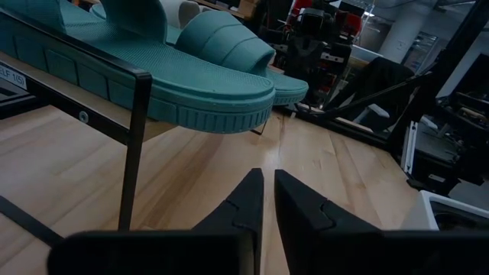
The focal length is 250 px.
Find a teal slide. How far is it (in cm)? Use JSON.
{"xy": [215, 38], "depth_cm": 24.7}
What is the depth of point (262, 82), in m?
0.227
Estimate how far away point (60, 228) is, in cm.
23.6
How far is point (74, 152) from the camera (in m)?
0.328
